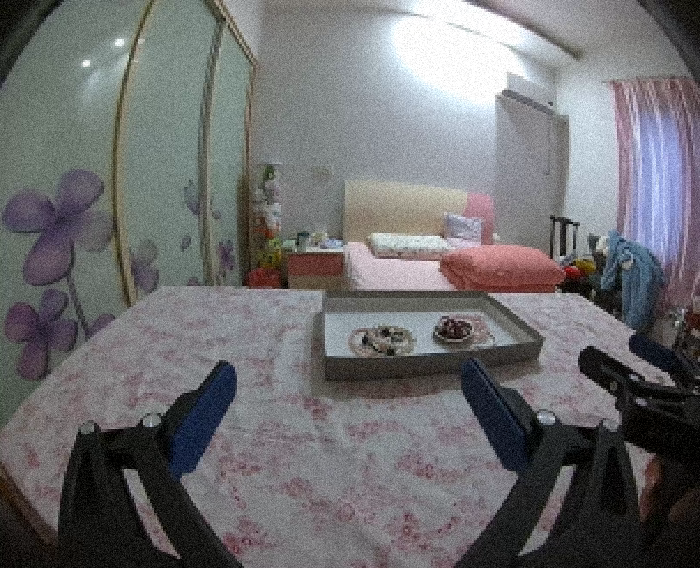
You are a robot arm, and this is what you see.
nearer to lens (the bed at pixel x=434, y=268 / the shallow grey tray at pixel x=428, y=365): the shallow grey tray
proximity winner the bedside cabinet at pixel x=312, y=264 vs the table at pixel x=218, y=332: the table
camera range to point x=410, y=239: 7.0 ft
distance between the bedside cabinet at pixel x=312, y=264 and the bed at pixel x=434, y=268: 3.1 ft
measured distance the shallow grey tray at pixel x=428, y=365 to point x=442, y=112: 8.5 ft
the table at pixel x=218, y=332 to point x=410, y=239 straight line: 6.4 ft
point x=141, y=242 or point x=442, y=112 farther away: point x=442, y=112
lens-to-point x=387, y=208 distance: 7.5 ft
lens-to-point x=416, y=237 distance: 7.3 ft
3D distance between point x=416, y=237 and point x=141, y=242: 6.6 ft
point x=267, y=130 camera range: 6.7 ft
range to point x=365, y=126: 6.9 ft
